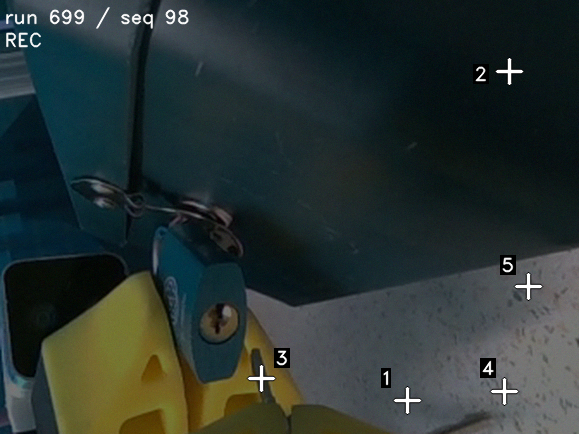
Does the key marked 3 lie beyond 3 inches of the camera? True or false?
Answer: true
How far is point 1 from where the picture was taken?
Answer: 13.3 inches
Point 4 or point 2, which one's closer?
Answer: point 2
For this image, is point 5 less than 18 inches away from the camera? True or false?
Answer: true
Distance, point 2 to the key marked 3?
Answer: 3.7 inches
